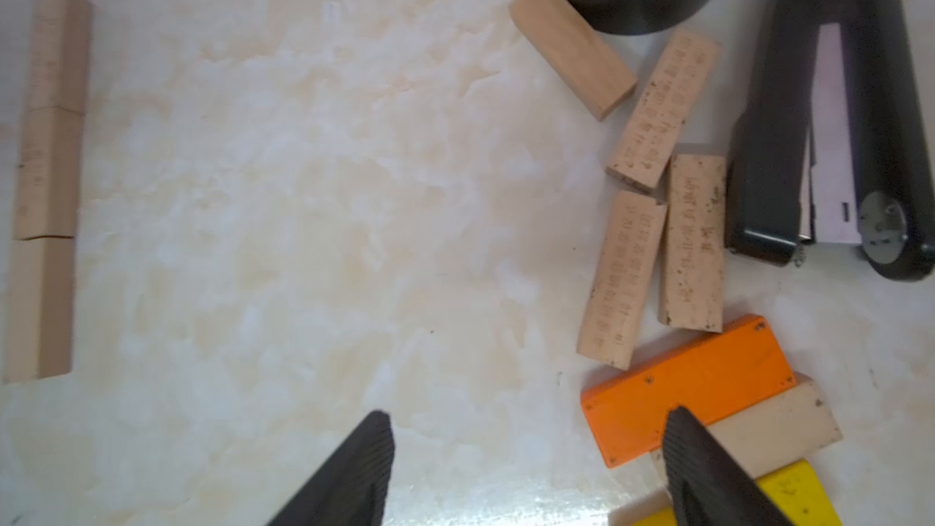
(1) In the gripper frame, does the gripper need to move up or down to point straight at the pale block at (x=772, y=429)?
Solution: down
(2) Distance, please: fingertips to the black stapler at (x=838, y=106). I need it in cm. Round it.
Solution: 18
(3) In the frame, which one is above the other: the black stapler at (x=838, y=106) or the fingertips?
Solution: the black stapler at (x=838, y=106)
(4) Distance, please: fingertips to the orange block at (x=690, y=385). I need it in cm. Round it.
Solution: 11
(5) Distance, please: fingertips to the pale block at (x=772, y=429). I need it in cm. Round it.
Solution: 13
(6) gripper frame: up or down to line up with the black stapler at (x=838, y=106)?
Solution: up
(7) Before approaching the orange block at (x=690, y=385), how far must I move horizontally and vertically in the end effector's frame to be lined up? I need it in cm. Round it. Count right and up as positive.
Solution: 7, -5
